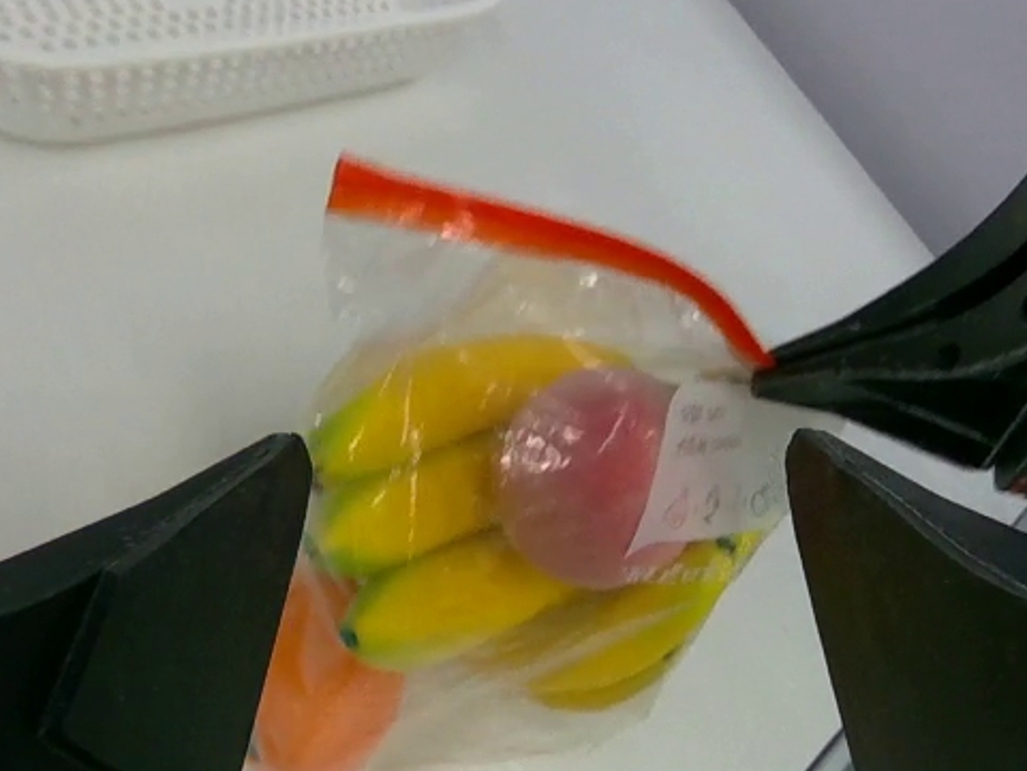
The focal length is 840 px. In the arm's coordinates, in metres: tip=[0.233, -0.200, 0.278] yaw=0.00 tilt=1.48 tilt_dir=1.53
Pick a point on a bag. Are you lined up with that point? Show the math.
Bag: at (544, 446)
Where the gripper would land if lowered vertically: (340, 652)
Error right in the picture ~ 0.045 m
Error up in the picture ~ 0.057 m
Picture right, in the arm's axes = (cos(yaw), sin(yaw)) = (cos(0.00), sin(0.00)) = (1.000, 0.000)
Picture up, in the arm's axes = (-sin(yaw), cos(yaw)) = (0.000, 1.000)
Move = error right * picture right + error up * picture up = 0.045 * (1.000, 0.000) + 0.057 * (0.000, 1.000) = (0.045, 0.057) m
Goal = tip + move = (0.233, -0.200) + (0.045, 0.057) = (0.278, -0.143) m
Distance to move = sqrt(0.045**2 + 0.057**2) = 0.073 m
Lined up (within 0.02 m)? 0.073 >= 0.02, so no
